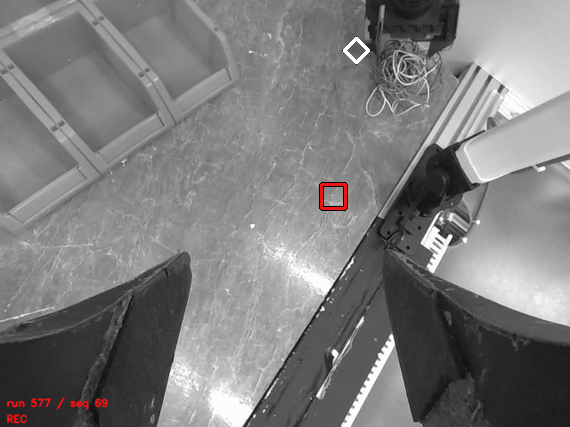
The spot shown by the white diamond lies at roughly 61.8 centimetres from the camera.
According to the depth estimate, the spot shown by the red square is 55.4 centimetres from the camera.
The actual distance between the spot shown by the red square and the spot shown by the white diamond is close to 27.6 centimetres.
